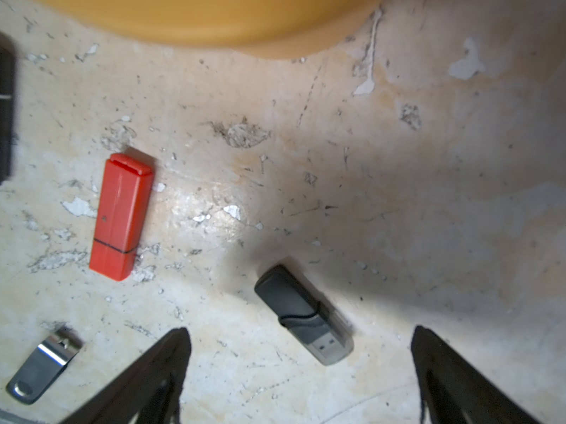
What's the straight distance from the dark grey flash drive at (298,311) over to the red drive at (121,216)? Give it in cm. Somewhere around 8.7 cm.
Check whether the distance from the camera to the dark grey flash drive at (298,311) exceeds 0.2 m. No.
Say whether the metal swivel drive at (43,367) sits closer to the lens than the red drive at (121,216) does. No.
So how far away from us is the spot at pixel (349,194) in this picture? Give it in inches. Roughly 3.9 in.
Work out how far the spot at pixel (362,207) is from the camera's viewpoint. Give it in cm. The camera is 9.9 cm from the spot at pixel (362,207).
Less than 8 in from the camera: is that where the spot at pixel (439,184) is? Yes.
